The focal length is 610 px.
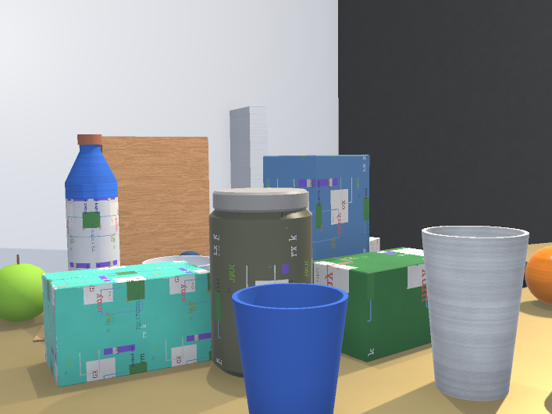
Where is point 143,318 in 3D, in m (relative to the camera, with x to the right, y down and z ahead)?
(-0.105, 0.088, 0.479)

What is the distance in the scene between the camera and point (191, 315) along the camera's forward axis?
1.633 feet

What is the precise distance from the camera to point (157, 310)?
0.484 m

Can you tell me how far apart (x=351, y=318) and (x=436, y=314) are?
0.321 ft

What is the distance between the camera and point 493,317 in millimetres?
408

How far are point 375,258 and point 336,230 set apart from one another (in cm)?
4.7

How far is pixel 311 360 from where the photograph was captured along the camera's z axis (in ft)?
1.139

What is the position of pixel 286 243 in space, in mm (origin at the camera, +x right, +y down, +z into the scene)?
(8, 27, 456)

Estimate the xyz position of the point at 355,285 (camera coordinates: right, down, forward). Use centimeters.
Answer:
(6.6, 6.5, 50.4)

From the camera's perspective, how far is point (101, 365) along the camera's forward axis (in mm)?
465

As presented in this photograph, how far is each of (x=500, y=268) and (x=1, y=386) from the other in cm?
37.1

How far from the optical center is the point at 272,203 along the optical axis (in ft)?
1.485

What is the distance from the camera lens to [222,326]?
46.9cm

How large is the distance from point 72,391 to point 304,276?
0.626 feet

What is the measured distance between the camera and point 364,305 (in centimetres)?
49.8

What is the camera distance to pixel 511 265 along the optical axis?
405 mm

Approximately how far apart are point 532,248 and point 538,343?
0.609 m

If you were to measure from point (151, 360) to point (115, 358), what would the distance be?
0.093 ft

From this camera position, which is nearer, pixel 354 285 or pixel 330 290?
pixel 330 290
